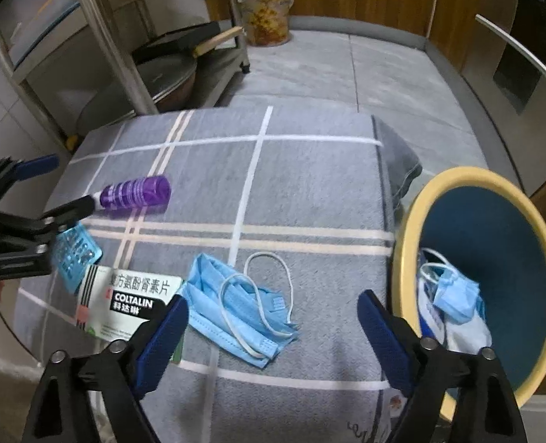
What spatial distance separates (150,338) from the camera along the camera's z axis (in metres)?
0.068

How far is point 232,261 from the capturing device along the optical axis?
0.659 feet

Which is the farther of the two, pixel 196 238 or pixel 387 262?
pixel 196 238

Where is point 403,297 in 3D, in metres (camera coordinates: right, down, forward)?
(0.089, 0.051, 0.140)

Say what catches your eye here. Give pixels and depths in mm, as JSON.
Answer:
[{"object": "white medicine box", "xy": [130, 306], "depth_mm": 169}, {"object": "grey checked cloth", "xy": [312, 178], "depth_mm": 231}, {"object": "blue blister pack", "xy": [73, 251], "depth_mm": 213}, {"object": "blue face mask", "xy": [234, 306], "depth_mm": 160}, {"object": "pan lid", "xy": [165, 77], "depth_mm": 394}, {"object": "purple spray bottle", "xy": [136, 198], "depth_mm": 218}]

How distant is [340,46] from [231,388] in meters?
1.240

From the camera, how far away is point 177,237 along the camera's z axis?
0.716 feet

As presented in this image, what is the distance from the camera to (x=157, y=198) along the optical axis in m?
0.224

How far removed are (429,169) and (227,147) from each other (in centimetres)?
50.7

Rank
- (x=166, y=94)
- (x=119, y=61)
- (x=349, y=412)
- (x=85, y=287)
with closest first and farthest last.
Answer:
(x=349, y=412) < (x=85, y=287) < (x=119, y=61) < (x=166, y=94)

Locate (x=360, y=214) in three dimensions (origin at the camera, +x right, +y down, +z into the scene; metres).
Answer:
(0.079, -0.007, 0.206)

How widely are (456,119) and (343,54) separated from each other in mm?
539

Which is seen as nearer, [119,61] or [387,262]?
[387,262]

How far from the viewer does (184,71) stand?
40.8cm

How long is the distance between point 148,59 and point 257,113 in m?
0.597

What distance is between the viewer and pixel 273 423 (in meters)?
0.133

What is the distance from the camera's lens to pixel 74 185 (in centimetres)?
27.8

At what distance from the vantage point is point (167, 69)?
1.374ft
